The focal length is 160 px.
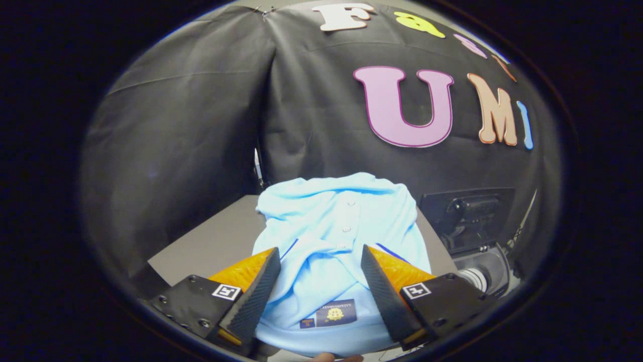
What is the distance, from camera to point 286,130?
44.0 cm

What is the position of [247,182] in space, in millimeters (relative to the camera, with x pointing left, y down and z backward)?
(215, -16, -425)

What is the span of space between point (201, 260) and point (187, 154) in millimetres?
235

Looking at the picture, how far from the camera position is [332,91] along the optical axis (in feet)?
1.26

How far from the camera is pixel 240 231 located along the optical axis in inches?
8.21

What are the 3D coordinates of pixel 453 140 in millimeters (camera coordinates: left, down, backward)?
(-382, -161, -358)

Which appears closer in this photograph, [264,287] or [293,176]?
[264,287]

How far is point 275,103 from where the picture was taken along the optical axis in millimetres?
406

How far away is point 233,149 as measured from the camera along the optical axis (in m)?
0.35

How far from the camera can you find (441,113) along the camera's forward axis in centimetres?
33.2

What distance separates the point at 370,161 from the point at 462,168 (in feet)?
1.02

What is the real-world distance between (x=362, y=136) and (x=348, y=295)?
41.8 centimetres

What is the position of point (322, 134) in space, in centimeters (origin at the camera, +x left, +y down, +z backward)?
(0.8, -17.2, -44.0)

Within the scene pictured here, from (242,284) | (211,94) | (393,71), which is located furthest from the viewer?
(393,71)

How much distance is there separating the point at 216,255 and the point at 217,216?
0.13 metres

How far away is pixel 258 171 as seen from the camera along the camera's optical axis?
47.5cm

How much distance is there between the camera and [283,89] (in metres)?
0.39

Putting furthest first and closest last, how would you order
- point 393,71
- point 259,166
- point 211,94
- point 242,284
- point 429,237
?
point 259,166, point 393,71, point 211,94, point 429,237, point 242,284

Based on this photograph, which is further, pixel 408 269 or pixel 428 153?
pixel 428 153

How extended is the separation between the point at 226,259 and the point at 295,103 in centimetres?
45.1

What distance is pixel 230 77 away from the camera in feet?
0.85

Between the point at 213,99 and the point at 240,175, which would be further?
the point at 240,175

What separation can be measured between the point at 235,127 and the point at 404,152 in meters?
0.45
